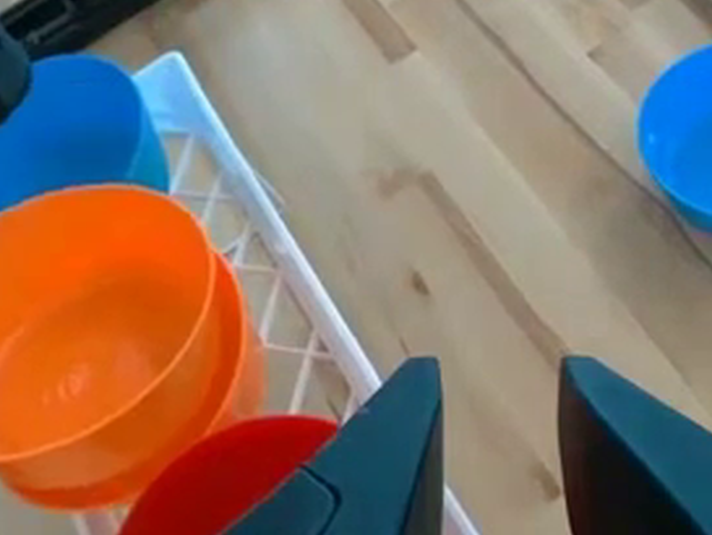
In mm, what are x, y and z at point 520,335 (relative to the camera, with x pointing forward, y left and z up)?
(489, -96, -39)

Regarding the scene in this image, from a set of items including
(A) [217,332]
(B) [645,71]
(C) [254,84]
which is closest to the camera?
(A) [217,332]

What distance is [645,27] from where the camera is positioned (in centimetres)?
55.4

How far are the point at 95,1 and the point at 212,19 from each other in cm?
9.8

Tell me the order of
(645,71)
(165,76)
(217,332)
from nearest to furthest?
1. (217,332)
2. (165,76)
3. (645,71)

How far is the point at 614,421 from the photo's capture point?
0.084 metres

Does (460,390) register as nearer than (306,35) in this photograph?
Yes

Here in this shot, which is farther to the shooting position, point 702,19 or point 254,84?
point 254,84

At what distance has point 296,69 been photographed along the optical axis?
0.642 meters

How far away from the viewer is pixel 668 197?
45.6cm

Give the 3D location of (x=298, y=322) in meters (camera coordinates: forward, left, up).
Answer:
(0.409, 0.026, -0.026)

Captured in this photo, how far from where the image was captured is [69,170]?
448mm

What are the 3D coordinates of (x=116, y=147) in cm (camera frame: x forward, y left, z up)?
(43.2, 11.7, 5.9)

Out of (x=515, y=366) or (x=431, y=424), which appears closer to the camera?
(x=431, y=424)

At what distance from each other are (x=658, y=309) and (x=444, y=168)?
0.554 feet

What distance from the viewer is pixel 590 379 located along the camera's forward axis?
97mm

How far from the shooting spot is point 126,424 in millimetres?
284

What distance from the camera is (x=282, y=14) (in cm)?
67.2

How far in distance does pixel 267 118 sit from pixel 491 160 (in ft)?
0.580

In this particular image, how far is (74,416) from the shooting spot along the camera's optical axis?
33.0cm

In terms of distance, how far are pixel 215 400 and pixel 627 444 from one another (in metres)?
0.241

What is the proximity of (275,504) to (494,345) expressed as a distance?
1.420 ft

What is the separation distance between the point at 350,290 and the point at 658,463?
0.468m
